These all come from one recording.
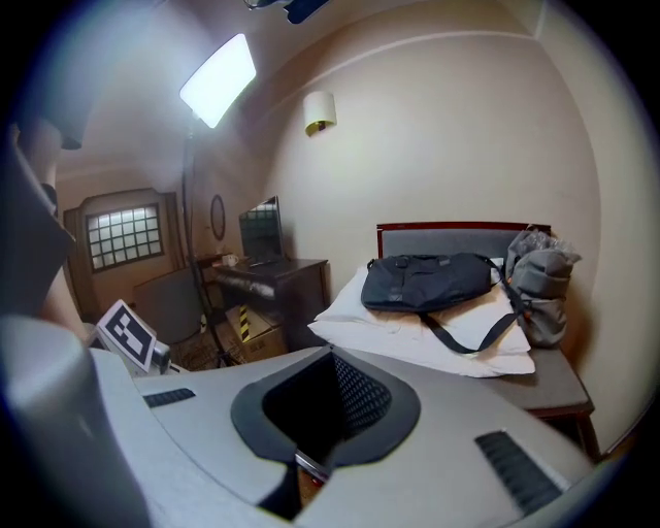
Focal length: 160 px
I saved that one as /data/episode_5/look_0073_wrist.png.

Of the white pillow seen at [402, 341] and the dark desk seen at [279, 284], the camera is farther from the dark desk.
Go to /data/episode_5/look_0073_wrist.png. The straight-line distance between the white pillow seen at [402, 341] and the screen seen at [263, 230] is 117 centimeters.
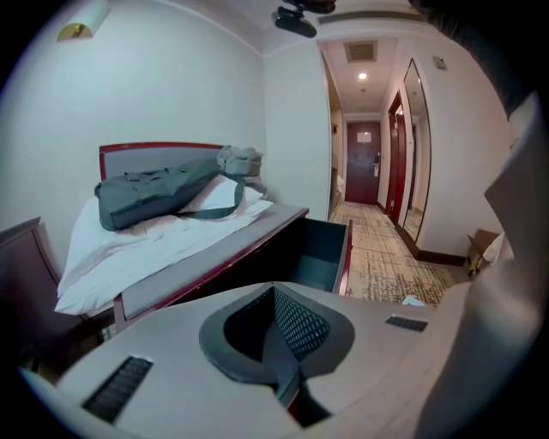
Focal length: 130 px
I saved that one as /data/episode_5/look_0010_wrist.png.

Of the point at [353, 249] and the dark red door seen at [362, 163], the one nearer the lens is the point at [353, 249].
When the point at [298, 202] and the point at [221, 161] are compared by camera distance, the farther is the point at [298, 202].
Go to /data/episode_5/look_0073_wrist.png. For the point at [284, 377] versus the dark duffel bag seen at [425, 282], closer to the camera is the point at [284, 377].
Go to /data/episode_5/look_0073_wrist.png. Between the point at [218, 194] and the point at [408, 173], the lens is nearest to the point at [408, 173].
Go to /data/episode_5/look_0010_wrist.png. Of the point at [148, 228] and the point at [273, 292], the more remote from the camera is the point at [148, 228].
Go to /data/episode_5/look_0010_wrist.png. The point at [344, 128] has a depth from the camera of 252 centimeters.
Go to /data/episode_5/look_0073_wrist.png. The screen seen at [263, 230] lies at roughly 116 centimeters from the camera.
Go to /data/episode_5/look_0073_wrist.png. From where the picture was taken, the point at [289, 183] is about 118 centimeters away.
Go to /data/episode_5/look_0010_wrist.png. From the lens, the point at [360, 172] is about 266 centimeters away.
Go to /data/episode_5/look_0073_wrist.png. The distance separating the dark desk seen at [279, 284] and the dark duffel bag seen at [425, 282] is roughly 69 centimeters.
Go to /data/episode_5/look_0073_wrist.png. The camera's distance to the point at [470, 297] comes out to 38 centimeters.
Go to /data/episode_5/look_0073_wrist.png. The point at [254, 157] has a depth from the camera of 140 centimeters.
